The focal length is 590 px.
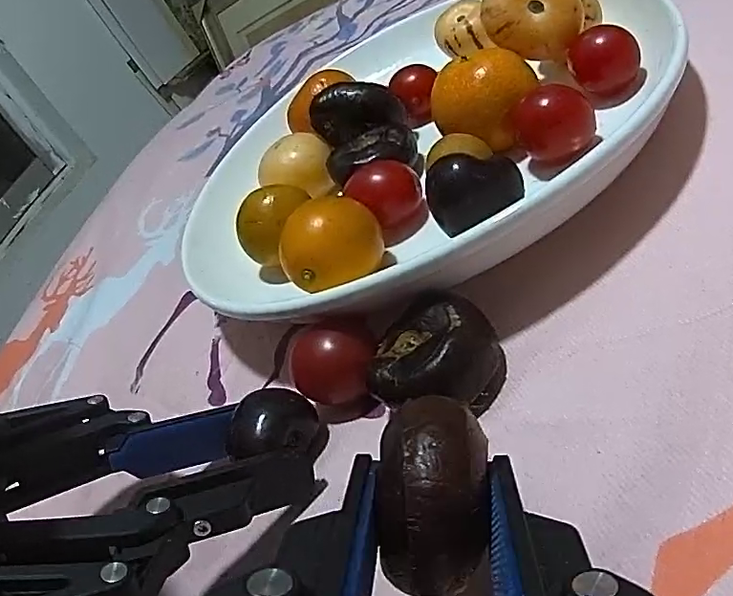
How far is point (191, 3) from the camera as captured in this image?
1662 mm

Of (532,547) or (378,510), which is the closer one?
(532,547)

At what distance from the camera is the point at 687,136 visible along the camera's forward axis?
19.2 centimetres

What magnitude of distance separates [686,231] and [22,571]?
8.24 inches

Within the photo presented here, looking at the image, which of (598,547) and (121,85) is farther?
(121,85)

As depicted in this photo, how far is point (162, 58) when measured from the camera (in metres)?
1.610

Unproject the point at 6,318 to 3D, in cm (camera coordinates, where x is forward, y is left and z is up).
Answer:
(123.3, 87.8, -3.7)

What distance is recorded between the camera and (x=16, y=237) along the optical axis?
1291 millimetres

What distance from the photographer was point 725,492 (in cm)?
10.7

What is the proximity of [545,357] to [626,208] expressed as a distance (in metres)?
0.065

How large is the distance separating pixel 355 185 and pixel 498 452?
0.406 feet

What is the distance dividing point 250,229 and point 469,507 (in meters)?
0.176

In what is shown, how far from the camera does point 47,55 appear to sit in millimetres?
1333

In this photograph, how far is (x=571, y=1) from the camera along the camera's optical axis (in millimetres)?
215

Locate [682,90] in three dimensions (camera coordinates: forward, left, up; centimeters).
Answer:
(21.3, -13.2, 9.1)

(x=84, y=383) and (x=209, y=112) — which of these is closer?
(x=84, y=383)

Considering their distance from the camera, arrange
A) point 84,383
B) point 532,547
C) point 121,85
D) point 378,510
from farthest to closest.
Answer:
point 121,85
point 84,383
point 378,510
point 532,547

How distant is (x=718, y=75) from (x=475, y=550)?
0.723 feet

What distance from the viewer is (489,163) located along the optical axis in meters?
0.185

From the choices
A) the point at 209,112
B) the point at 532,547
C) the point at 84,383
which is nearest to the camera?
the point at 532,547

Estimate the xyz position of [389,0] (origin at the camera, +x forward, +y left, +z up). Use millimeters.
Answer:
(580, -18, 322)

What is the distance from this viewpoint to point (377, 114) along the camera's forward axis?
0.890ft

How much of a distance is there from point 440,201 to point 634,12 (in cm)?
14.9
